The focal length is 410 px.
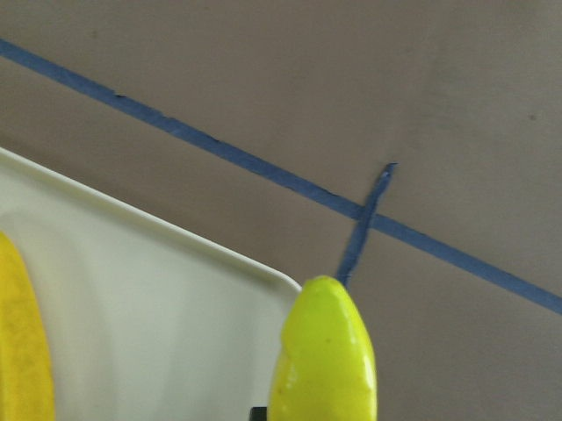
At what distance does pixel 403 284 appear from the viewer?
245 mm

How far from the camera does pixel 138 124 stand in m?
0.246

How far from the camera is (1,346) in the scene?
19.1 centimetres

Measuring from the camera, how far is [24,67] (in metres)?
0.245

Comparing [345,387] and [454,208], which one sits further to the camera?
[454,208]

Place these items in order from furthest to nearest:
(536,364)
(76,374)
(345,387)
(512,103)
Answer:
(512,103)
(536,364)
(76,374)
(345,387)

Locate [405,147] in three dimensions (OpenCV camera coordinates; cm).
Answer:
(7.8, -4.1, 25.9)

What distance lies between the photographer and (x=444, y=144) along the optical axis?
262 millimetres

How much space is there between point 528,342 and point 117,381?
0.785 feet

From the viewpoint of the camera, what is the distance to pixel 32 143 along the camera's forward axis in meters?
0.238

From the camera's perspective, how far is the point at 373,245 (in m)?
0.247

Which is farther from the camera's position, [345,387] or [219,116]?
[219,116]

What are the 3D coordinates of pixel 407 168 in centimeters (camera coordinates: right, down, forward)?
(7.9, -2.8, 25.7)

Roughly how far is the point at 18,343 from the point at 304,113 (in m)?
0.199

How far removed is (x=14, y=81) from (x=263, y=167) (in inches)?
6.22

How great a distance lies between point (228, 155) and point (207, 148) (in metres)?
0.013

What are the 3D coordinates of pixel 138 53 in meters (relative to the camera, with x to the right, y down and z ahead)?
(-0.089, -0.099, 0.253)

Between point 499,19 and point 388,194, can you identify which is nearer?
point 388,194

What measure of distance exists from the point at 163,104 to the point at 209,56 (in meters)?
0.043

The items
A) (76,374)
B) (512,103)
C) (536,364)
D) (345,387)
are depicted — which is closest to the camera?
(345,387)

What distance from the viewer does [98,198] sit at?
23.1 cm

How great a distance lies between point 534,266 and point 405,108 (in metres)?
0.128

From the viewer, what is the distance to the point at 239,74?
25.7 centimetres
